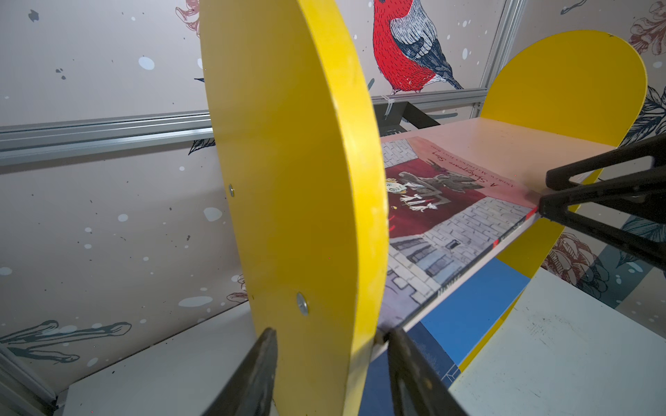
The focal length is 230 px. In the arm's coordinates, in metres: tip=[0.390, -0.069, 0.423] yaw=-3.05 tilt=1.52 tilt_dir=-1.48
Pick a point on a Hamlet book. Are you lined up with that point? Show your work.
Hamlet book: at (450, 223)
Going straight down, the gripper lands at: (329, 338)
Gap right in the image ≈ 0.081 m
Gap up in the image ≈ 0.072 m
Image right, in the arm's axes = (cos(yaw), sin(yaw)) = (cos(-3.05), sin(-3.05)) = (-0.996, -0.091)
Image up, in the arm's axes = (-sin(yaw), cos(yaw)) = (0.091, -0.996)
Move = gap right * image right + gap up * image up = 0.081 * (-0.996, -0.091) + 0.072 * (0.091, -0.996) = (-0.074, -0.079) m
Target = tip + move = (0.390, -0.069) + (-0.074, -0.079) = (0.316, -0.148) m
Distance to move = sqrt((-0.074)^2 + (-0.079)^2) = 0.108 m
Lined up (within 0.02 m)? 0.108 >= 0.02, so no
